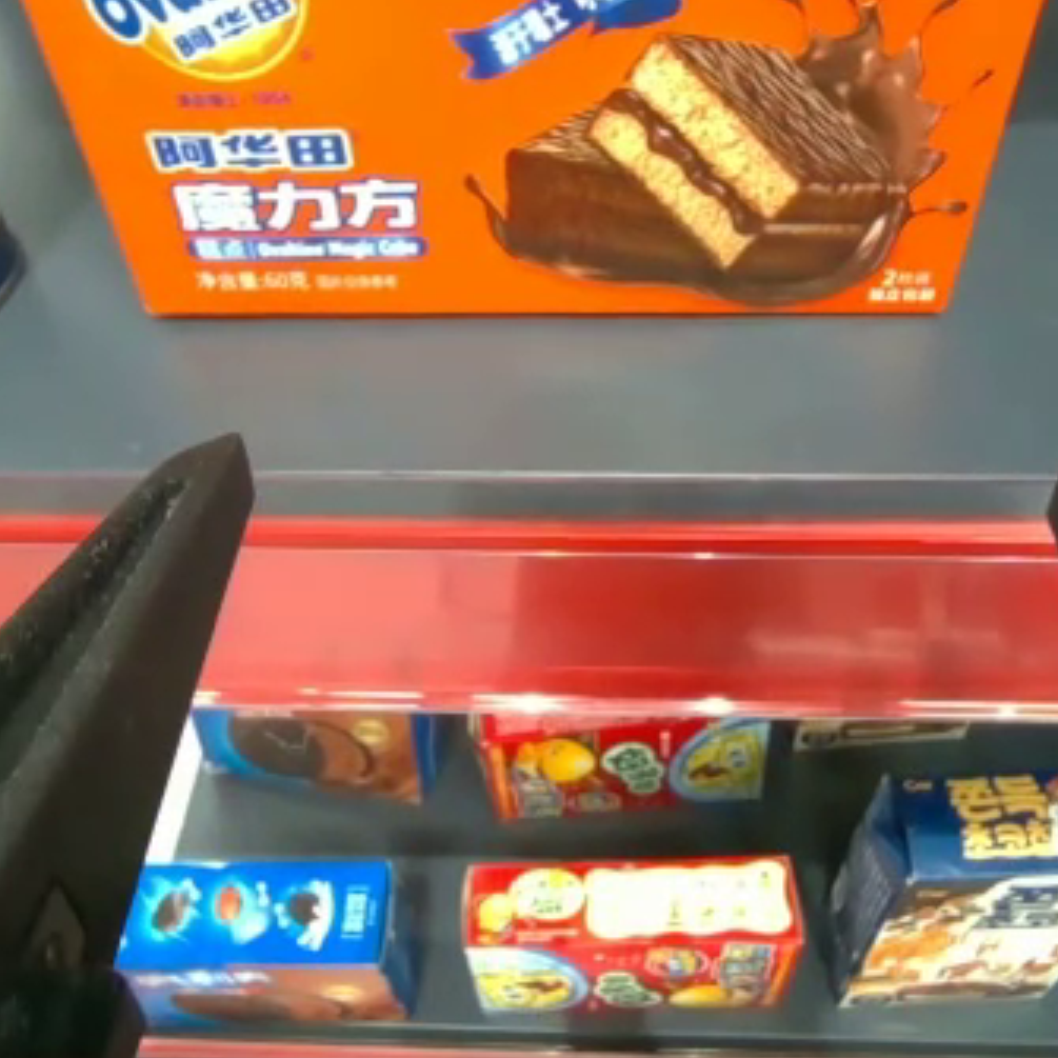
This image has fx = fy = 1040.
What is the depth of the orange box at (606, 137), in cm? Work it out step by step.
Real span: about 18.2 cm
Opposite edges: (80, 137), (999, 137)
Apparent span = 999 - 80 = 919 px
Distance = focal length * real span / apparent span = 1040 * 18.2 / 919 = 20.6 cm
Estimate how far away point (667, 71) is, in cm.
19.0
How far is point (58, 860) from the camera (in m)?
0.079
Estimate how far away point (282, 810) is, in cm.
61.0
